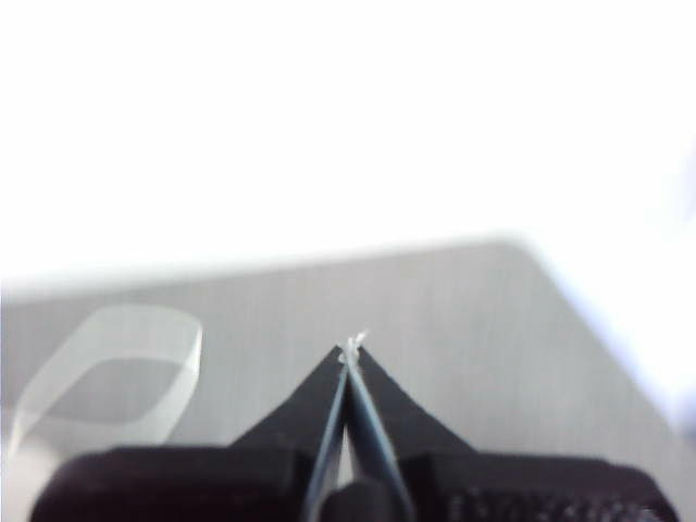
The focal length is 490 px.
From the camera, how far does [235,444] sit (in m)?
0.077

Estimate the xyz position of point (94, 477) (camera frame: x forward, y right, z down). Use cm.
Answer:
(5.3, -2.8, 2.3)

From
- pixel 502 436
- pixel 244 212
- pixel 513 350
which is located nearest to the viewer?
pixel 502 436

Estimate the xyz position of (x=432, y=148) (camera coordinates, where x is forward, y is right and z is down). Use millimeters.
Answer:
(713, 110, -162)

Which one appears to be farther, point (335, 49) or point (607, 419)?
point (335, 49)

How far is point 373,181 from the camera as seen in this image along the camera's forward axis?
732 millimetres

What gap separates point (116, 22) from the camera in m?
0.559

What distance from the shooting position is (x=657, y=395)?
555 mm

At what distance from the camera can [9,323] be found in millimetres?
661

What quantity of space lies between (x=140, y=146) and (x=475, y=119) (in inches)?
18.09

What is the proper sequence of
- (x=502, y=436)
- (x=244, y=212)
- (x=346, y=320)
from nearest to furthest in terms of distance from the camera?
1. (x=502, y=436)
2. (x=346, y=320)
3. (x=244, y=212)

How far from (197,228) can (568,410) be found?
1.821 feet

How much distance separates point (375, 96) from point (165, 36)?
0.871 feet

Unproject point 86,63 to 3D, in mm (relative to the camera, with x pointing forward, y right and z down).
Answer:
(581, -319, -232)

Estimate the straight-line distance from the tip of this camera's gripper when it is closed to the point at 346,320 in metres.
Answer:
0.530

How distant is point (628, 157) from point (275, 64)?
1.744 feet

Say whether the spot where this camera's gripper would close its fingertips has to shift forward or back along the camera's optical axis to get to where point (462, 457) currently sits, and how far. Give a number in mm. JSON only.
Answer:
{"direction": "back", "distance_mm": 75}

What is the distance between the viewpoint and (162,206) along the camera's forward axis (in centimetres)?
71.0

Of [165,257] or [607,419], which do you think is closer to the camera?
[607,419]

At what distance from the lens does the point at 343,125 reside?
2.219ft

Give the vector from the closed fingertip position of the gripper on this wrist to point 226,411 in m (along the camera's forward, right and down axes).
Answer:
(0.412, -0.144, 0.143)

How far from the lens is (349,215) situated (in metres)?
0.762

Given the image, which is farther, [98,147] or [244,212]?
[244,212]

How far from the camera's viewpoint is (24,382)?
1.905ft

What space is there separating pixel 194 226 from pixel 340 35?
1.133 feet

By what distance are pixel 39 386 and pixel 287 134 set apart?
434 mm

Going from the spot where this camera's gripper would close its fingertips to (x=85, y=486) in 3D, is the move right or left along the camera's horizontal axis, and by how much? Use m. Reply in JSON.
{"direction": "left", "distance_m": 0.029}
